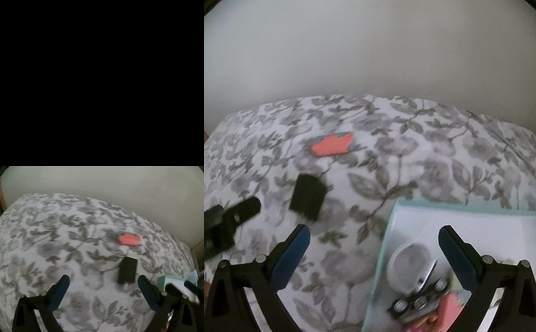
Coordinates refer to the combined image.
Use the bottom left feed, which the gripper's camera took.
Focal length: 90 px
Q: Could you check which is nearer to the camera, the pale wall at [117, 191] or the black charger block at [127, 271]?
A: The black charger block
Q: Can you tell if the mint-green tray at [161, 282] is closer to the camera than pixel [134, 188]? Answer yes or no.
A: Yes
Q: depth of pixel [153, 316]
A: 0.143 m
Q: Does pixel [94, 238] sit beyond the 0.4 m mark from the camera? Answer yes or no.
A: No
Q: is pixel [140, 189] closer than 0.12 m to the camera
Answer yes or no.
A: No
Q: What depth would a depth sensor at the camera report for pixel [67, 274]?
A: 0.168 m
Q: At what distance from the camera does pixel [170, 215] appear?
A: 0.306 m
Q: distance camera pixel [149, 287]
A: 0.075 m
